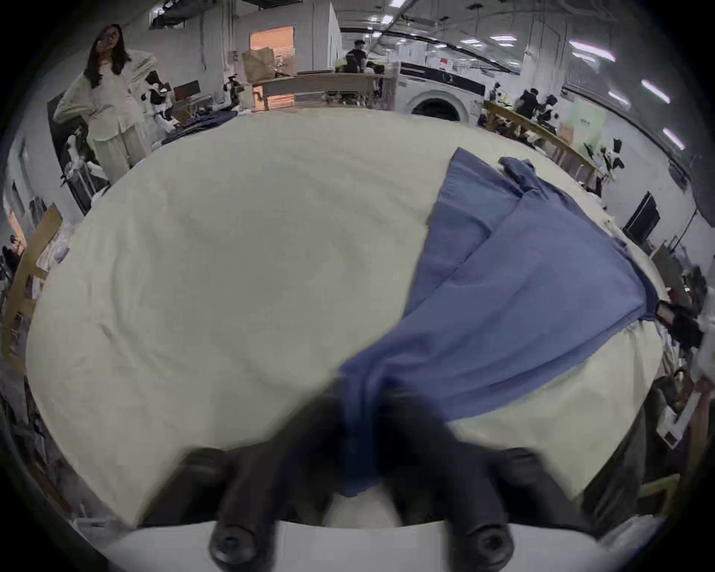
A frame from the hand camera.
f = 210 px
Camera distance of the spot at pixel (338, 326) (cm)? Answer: 13.6 cm, roughly.
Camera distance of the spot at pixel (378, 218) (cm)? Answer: 19.9 cm, roughly.
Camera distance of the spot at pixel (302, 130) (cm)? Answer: 38.7 cm, roughly.
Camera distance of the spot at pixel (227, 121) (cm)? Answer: 54.0 cm, roughly.
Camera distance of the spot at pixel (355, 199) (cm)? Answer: 21.4 cm, roughly.
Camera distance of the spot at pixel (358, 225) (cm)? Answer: 19.0 cm, roughly.
